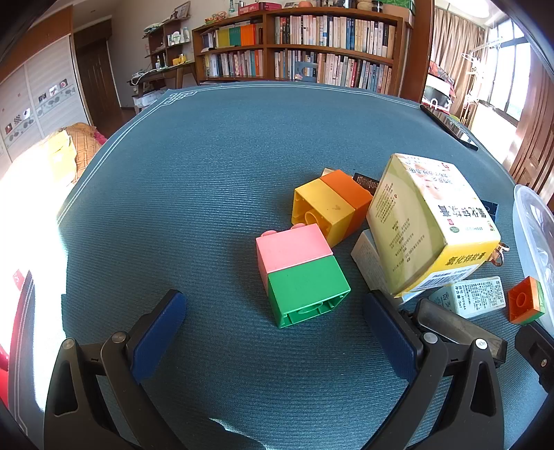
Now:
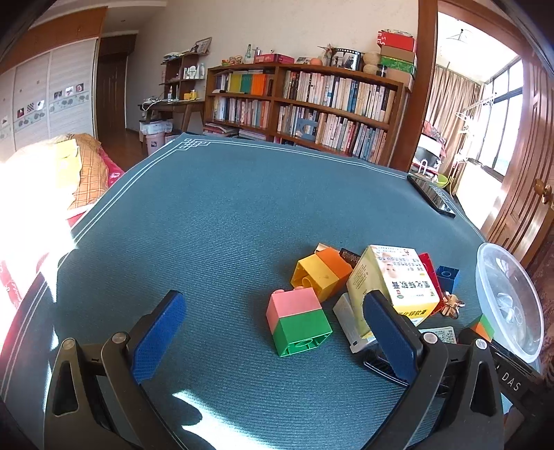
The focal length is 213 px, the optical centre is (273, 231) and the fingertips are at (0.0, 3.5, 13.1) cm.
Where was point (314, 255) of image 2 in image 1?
[318, 181]
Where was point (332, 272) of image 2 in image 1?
[344, 201]
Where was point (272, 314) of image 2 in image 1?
[261, 267]
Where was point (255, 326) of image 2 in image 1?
[245, 285]
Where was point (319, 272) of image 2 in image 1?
[326, 202]
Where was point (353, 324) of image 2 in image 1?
[380, 275]
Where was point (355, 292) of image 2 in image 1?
[380, 228]
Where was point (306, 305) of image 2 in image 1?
[310, 250]
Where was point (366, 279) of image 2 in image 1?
[394, 204]
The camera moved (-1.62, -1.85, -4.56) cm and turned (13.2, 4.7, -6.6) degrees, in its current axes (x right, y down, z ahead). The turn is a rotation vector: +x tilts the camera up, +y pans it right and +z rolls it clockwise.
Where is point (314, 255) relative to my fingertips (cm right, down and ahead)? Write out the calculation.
In image 1: (318, 181)
Lens distortion: too large to triangulate
Estimated depth ≈ 17.4 cm
Right of the camera = (x - centre x) × depth / focal length = (314 - 273) × 17.4 / 213 = 3.3 cm
Down from the camera = (y - centre y) × depth / focal length = (255 - 231) × 17.4 / 213 = 2.0 cm
From the fingertips = (right, down, depth) - fingertips = (3.3, 2.0, 17.4) - (0.0, 3.5, 13.1) = (3.3, -1.5, 4.3) cm
Between the fingers? no
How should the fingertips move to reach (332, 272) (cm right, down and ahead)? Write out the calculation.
In image 1: (344, 201)
Lens distortion: too large to triangulate
Estimated depth ≈ 16.2 cm
Right of the camera ≈ 4.6 cm
Down from the camera ≈ 3.3 cm
From the fingertips = (right, down, depth) - fingertips = (4.6, 3.3, 16.2) - (0.0, 3.5, 13.1) = (4.6, -0.2, 3.1) cm
Between the fingers? no
